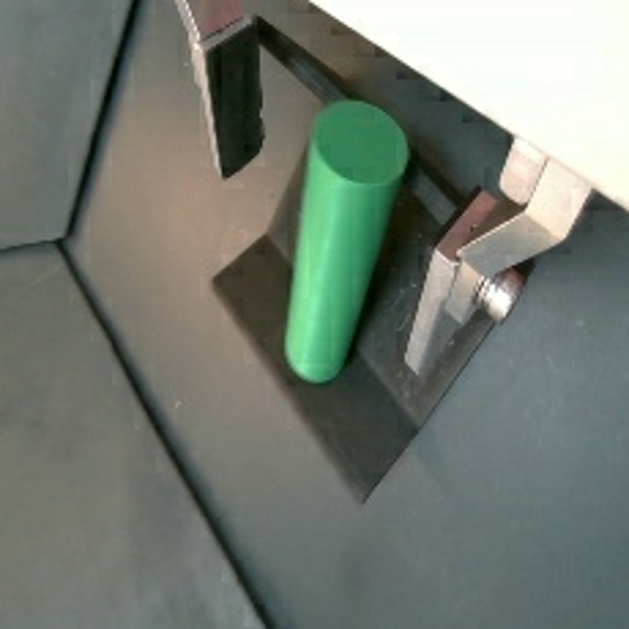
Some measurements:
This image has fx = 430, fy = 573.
the peg at (340, 239) distance to camera: 149 millimetres
the peg at (340, 239) est. width: 30 millimetres
